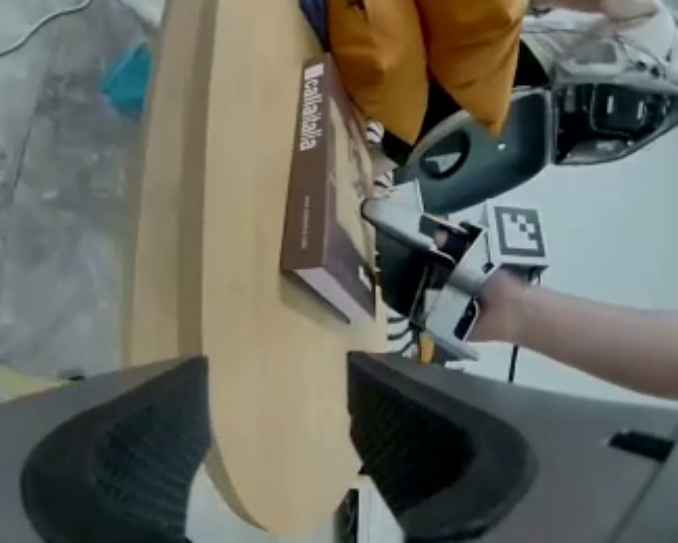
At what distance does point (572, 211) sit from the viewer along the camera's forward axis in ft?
5.475

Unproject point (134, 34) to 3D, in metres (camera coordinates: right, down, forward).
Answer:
(-0.457, -0.536, 0.491)

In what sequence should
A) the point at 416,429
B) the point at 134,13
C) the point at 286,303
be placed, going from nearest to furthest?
the point at 416,429, the point at 286,303, the point at 134,13

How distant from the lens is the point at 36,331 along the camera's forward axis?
0.351 metres

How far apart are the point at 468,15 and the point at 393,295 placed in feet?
1.075

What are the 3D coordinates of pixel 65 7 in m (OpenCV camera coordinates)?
(-0.519, -0.501, 0.327)

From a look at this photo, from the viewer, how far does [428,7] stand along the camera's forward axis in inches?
12.52

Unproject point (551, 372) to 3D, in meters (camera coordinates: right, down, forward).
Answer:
(1.197, 0.596, 1.674)

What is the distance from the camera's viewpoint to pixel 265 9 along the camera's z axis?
0.695ft

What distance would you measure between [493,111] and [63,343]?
0.844 m

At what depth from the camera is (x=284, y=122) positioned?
22.7 cm

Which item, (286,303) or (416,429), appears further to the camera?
(286,303)

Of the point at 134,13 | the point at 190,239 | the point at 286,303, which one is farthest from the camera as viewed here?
the point at 134,13

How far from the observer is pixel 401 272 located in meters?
0.334

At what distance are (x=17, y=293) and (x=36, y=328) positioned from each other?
63 millimetres

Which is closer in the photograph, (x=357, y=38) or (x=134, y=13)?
(x=357, y=38)

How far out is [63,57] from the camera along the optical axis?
35.1cm

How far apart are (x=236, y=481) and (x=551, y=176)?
84.72 inches

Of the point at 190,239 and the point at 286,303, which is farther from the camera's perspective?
the point at 286,303

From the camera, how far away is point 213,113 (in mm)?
142

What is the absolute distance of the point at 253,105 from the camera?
0.182m

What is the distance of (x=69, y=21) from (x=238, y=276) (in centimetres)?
68.5

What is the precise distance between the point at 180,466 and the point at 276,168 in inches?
7.22
